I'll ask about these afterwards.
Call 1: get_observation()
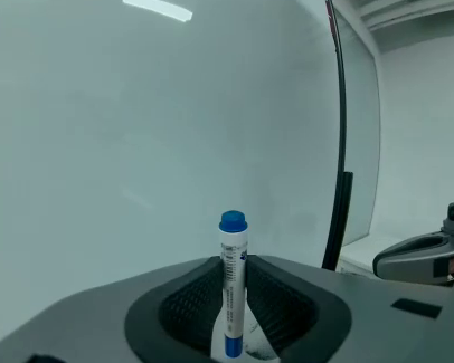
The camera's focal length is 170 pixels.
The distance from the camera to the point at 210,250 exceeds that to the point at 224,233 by 2.1 inches.
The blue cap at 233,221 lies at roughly 3.8 inches from the camera.
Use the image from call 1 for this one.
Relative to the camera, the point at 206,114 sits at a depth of 5.5 inches.
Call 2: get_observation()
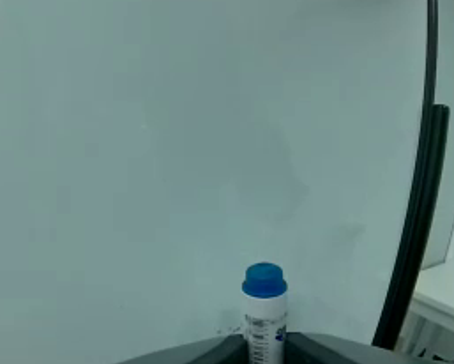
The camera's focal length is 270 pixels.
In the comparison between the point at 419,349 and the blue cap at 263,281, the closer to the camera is the blue cap at 263,281.
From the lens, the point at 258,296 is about 3.5 inches away.
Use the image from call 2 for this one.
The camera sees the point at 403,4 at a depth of 6.9 inches.
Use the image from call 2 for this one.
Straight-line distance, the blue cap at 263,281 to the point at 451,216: 59.0 inches.
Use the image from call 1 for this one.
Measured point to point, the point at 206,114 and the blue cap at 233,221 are 3.7 inches apart.
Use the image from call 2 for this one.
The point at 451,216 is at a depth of 42.3 inches.
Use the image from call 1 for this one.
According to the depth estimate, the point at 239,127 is 6.2 inches from the camera.
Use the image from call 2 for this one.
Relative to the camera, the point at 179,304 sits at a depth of 4.3 inches.
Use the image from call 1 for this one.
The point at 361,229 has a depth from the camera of 41.6 inches.
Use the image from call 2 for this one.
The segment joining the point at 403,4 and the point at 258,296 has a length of 9.9 inches.
